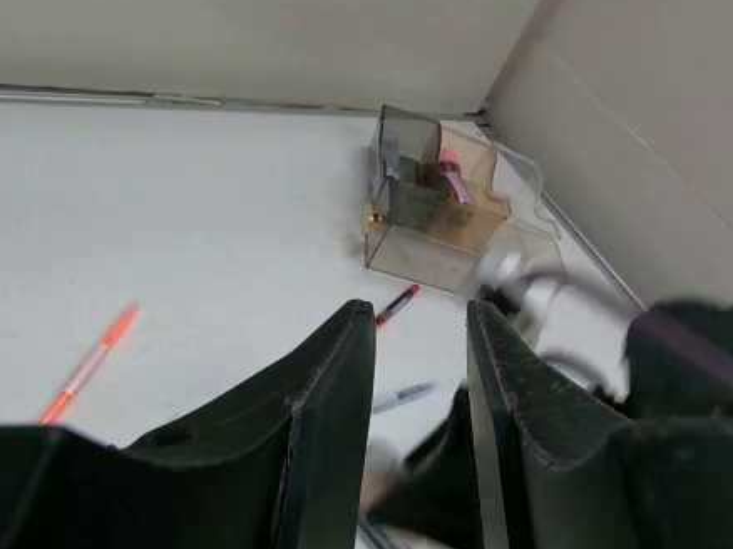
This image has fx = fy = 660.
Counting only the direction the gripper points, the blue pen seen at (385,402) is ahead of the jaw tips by 17 centimetres.
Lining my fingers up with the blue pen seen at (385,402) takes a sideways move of 5 centimetres left.
